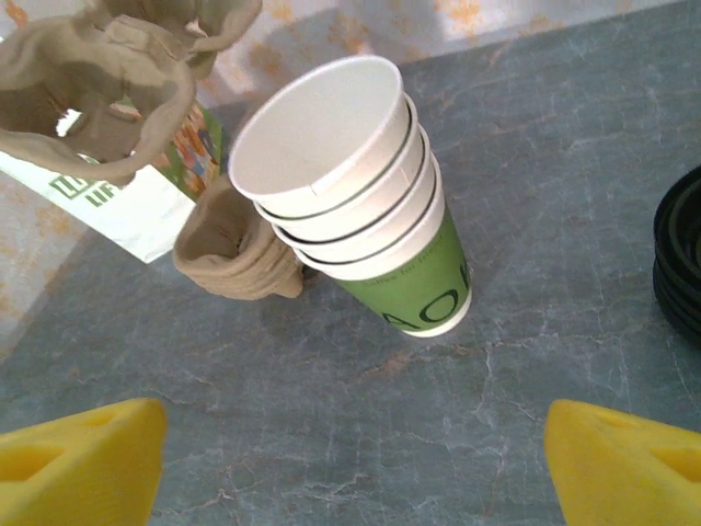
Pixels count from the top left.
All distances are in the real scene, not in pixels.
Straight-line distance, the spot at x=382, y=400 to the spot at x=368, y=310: 7.0 cm.
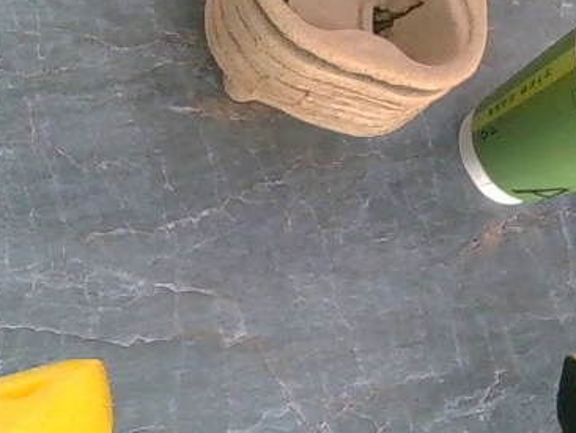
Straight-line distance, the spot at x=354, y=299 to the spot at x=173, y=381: 9.1 cm.
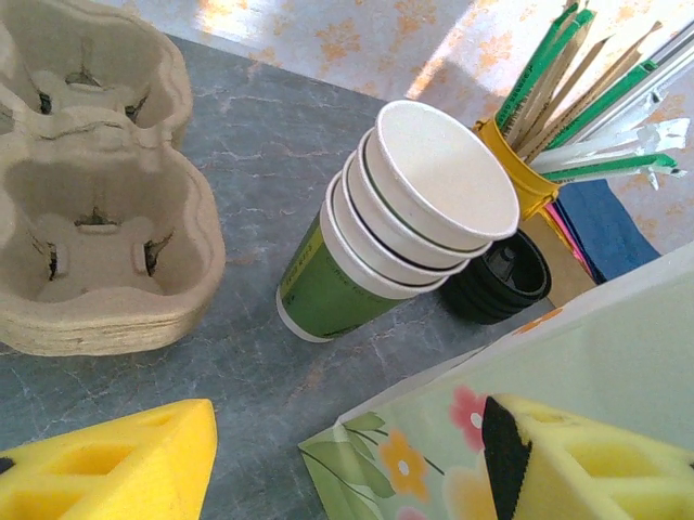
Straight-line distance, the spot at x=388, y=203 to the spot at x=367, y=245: 2.7 cm.
